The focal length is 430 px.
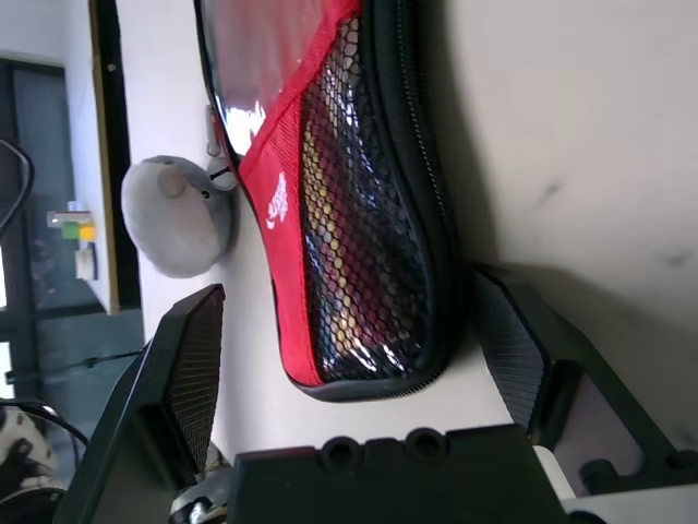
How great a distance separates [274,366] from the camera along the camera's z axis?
273 mm

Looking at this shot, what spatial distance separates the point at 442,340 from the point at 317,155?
8.2cm

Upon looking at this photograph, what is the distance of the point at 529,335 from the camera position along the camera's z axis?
8.8 centimetres

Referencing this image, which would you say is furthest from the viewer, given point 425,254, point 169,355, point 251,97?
point 251,97

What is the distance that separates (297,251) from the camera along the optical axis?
18.0cm

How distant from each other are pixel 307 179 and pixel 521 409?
0.11 meters

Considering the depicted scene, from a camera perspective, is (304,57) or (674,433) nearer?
(674,433)

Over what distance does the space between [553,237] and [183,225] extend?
227 millimetres

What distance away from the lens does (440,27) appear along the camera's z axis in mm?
139

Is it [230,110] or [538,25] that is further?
[230,110]

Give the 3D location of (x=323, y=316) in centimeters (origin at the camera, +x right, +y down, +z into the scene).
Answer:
(-0.7, 2.1, 16.6)

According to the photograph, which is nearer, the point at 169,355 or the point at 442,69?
the point at 169,355

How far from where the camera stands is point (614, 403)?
0.07 m

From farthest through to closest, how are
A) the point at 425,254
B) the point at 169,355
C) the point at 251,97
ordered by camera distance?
the point at 251,97 > the point at 425,254 > the point at 169,355

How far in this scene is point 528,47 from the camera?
0.380 feet

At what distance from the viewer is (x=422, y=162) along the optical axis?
0.13 m

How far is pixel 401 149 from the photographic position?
12.7 cm

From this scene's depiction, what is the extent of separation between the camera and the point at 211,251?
0.29 metres

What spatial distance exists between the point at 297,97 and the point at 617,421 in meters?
0.15

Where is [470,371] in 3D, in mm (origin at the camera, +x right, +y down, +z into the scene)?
(42, 36, 140)

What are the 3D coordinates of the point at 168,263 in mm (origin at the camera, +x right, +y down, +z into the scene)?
(-117, 1, 288)

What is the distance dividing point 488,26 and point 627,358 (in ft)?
0.32

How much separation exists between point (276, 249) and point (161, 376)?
0.392ft
